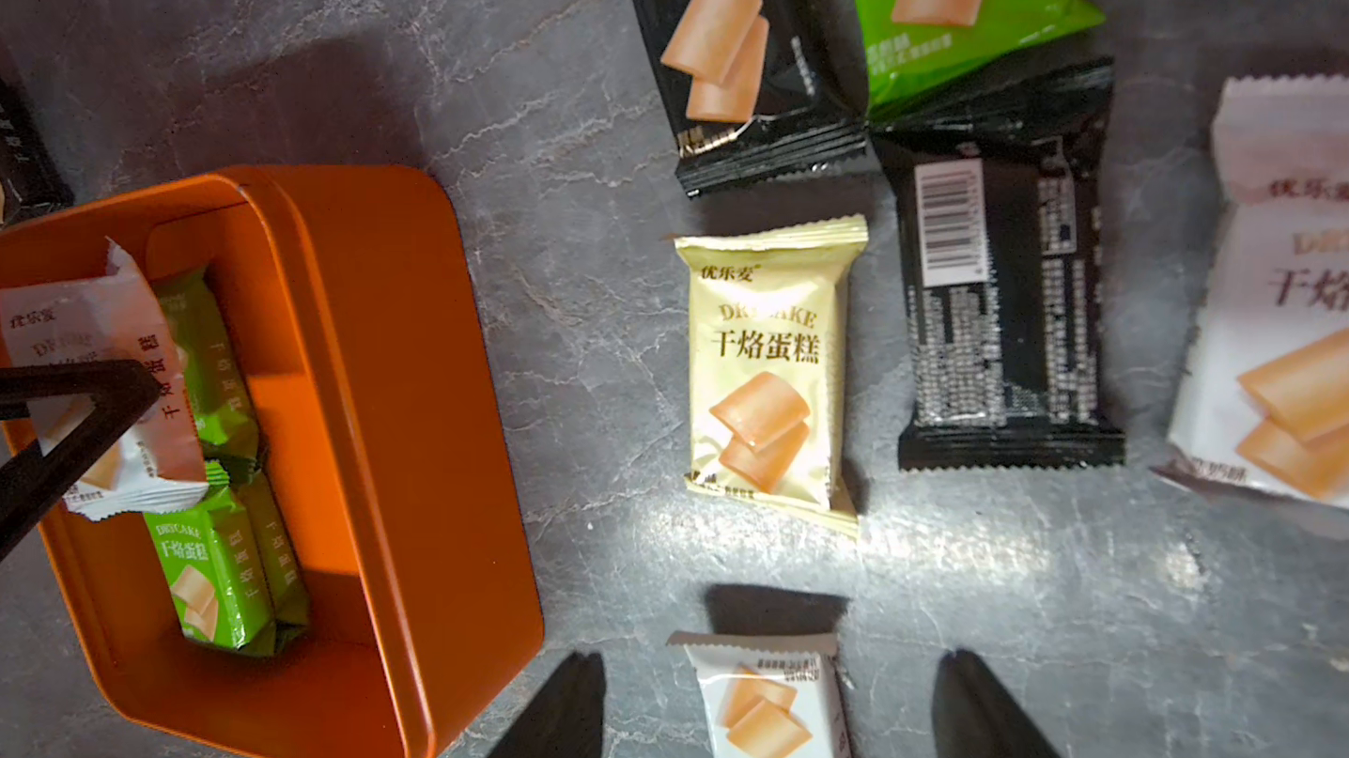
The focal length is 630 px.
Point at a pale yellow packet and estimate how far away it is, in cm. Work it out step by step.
Location: (768, 281)
Edges: (771, 231), (771, 505)
Apparent size = 505 − 231 = 274 px
True size ≈ 7.2 cm
Depth = focal length × true size / apparent size = 630 × 7.2 / 274 = 16.6 cm
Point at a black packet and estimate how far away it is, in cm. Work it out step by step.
Location: (988, 160)
Edges: (903, 269), (1100, 263)
Apparent size = √((1100 − 903)² + (269 − 263)²) = 197 px
True size ≈ 4.3 cm
Depth = focal length × true size / apparent size = 630 × 4.3 / 197 = 13.8 cm
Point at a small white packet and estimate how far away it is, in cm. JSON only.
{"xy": [80, 319], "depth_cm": 21.5}
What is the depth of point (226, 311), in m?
0.27
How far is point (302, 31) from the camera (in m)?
0.23
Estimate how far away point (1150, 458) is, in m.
0.16
